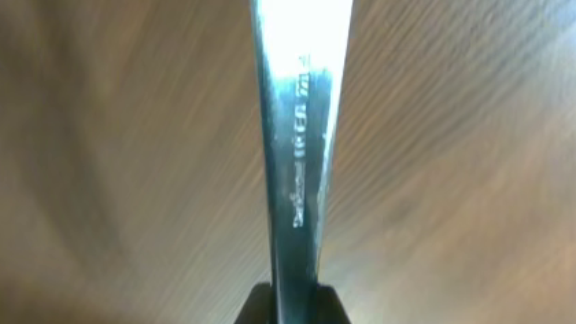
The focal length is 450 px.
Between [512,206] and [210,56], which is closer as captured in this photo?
[210,56]

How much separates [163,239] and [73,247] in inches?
1.81

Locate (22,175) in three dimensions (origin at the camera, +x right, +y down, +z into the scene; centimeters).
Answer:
(-11.6, 0.6, 19.5)

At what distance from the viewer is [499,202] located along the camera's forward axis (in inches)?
7.78

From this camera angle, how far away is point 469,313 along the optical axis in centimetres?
23.7

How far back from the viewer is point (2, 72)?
169mm

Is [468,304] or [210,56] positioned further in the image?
[468,304]

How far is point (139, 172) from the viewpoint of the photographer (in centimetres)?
19.3

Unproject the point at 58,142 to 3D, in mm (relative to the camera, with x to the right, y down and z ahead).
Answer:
(-96, -8, 185)

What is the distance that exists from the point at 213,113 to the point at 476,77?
10.2 centimetres

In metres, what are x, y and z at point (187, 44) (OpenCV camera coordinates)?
(-0.037, -0.043, 0.162)

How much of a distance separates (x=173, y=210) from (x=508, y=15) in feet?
0.516

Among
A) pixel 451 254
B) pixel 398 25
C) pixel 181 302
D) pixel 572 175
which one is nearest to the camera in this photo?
pixel 398 25

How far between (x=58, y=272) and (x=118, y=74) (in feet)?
0.389

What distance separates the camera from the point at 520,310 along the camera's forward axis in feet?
0.774

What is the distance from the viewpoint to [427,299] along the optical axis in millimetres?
233

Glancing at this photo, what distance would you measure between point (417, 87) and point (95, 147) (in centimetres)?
13.4

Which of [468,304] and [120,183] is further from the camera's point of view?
[468,304]

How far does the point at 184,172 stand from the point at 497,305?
174 millimetres

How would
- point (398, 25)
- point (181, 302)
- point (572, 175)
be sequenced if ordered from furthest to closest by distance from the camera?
point (181, 302) → point (572, 175) → point (398, 25)

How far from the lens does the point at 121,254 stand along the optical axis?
8.64 inches

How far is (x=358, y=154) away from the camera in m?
0.186

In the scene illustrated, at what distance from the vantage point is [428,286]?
227 mm
